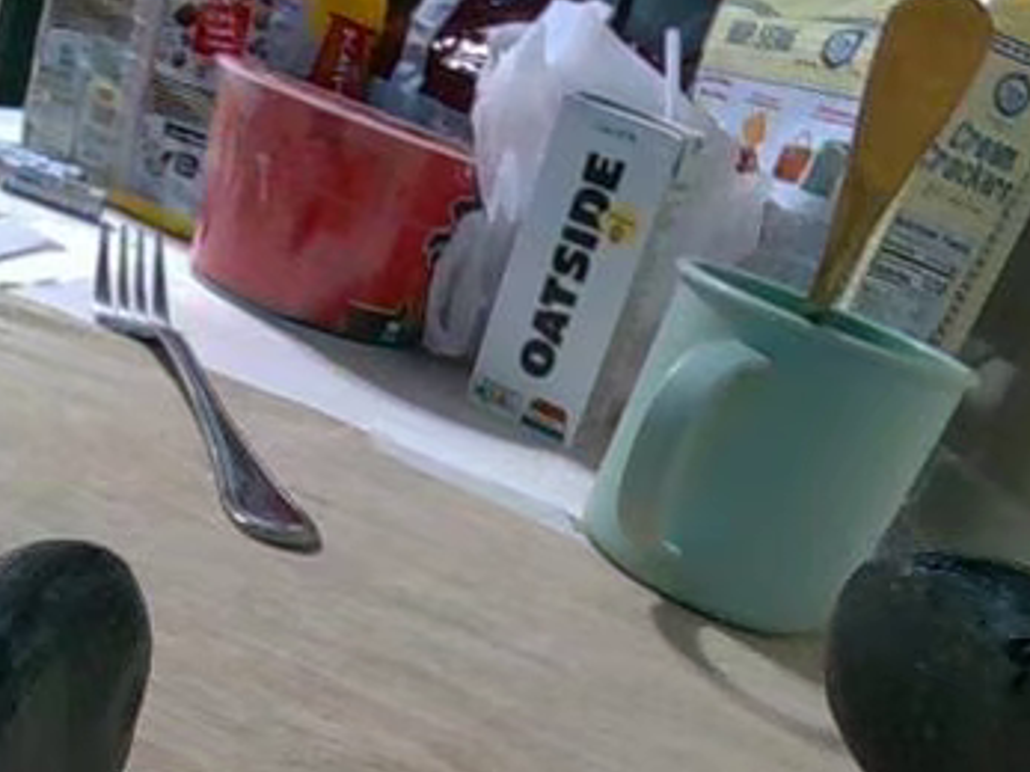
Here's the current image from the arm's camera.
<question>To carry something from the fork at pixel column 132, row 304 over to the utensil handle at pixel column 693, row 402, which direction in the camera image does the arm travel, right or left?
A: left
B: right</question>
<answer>B: right</answer>
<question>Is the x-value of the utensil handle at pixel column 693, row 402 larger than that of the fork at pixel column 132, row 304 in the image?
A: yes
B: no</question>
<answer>A: yes</answer>
